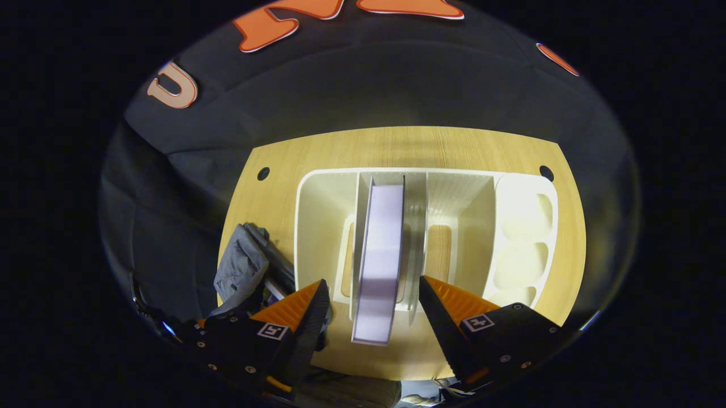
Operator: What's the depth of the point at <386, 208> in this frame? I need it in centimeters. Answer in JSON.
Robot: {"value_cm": 14.1}
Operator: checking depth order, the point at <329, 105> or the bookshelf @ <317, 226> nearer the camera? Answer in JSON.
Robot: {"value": "bookshelf @ <317, 226>"}
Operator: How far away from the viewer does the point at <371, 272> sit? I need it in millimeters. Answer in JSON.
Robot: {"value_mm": 124}
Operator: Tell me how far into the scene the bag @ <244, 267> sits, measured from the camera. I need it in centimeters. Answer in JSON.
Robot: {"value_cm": 36.6}
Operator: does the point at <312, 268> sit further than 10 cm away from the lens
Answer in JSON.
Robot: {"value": true}
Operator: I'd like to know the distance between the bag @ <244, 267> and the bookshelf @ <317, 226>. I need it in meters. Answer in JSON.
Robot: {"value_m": 0.276}
